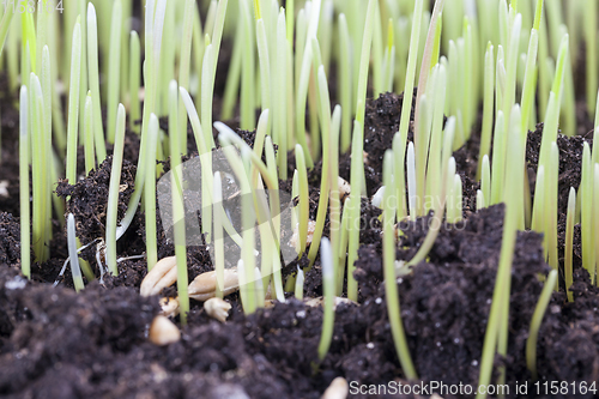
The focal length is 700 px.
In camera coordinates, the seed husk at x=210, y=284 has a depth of 10.9 centimetres.
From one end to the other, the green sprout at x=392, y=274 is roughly 3.0 centimetres.
